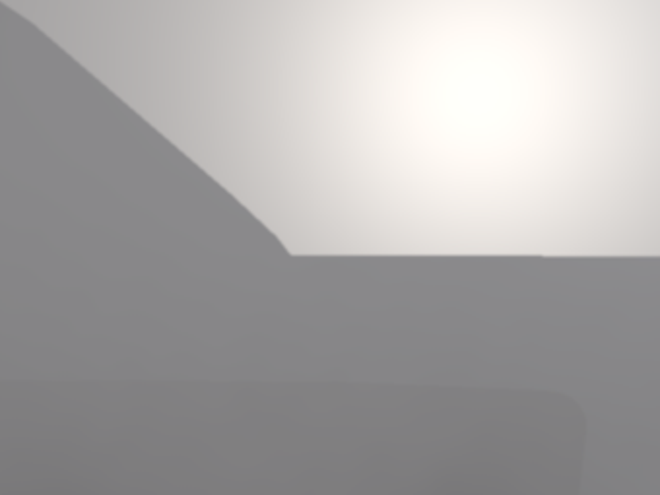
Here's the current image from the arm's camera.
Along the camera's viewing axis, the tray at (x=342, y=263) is 98 millimeters out.
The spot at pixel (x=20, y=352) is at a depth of 102 millimeters.
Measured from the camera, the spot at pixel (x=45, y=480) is 107 millimeters away.
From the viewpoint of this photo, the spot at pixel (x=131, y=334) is 101 millimeters away.
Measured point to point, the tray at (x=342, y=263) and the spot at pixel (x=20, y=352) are 36 millimeters apart.
